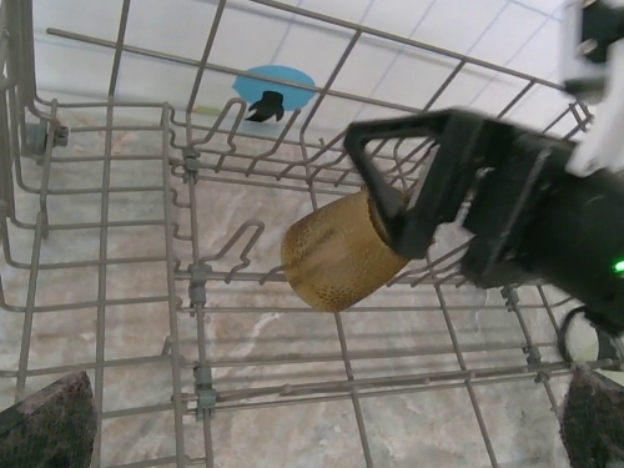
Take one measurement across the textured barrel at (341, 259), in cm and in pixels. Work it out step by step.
Physical span: about 6.6 cm
Edge pixels: (313, 212), (364, 297)
Span in the image = sqrt((364 - 313)^2 + (297 - 212)^2) = 99 px
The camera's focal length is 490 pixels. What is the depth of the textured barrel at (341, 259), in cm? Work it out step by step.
Depth = focal length * physical span / span in the image = 490 * 6.6 / 99 = 32.7 cm
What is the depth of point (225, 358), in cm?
36.5
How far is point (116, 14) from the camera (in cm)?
40.8
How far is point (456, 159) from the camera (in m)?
0.19
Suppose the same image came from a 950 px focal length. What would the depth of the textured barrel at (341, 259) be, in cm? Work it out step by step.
Depth = focal length * physical span / span in the image = 950 * 6.6 / 99 = 63.3 cm
